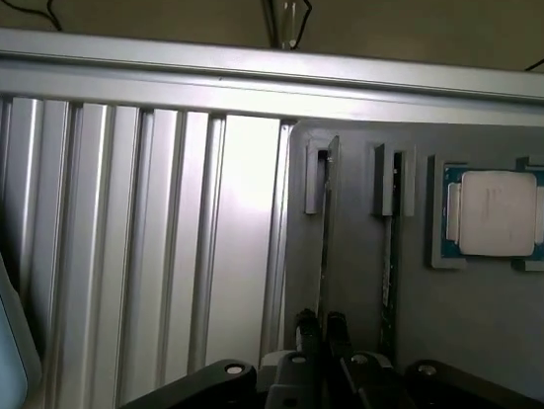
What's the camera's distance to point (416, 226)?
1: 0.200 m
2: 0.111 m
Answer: 1: 0.200 m
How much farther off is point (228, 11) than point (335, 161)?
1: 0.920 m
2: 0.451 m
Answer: 1: 0.920 m
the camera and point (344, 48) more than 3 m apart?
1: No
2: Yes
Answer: 1: No
